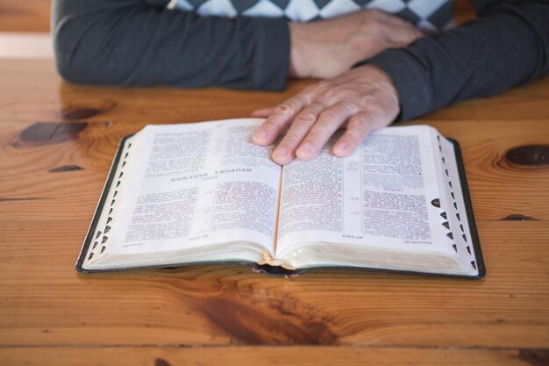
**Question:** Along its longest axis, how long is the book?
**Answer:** About 13.4 inches.

